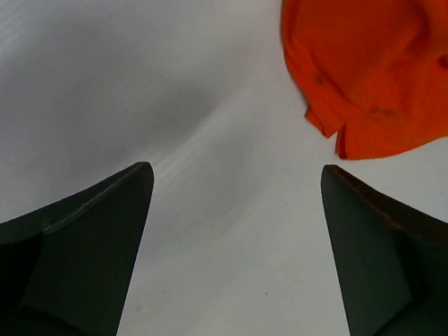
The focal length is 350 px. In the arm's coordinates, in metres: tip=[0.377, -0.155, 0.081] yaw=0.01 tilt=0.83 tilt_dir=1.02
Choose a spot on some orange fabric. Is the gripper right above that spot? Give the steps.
Orange fabric: at (410, 5)
Where the gripper would land: (190, 144)
Offset right in the image ≈ 0.075 m
Offset up in the image ≈ 0.070 m
Image right, in the arm's axes = (cos(yaw), sin(yaw)) = (cos(0.01), sin(0.01)) = (1.000, 0.010)
Image up, in the arm's axes = (-sin(yaw), cos(yaw)) = (-0.010, 1.000)
Move = offset right × image right + offset up × image up = 0.075 × (1.000, 0.010) + 0.070 × (-0.010, 1.000) = (0.074, 0.071) m
New position = tip + move = (0.377, -0.155) + (0.074, 0.071) = (0.451, -0.084) m
Length of the move = √(0.074² + 0.071²) = 0.103 m
Lined up (within 0.02 m)? 0.103 ≥ 0.02, so no
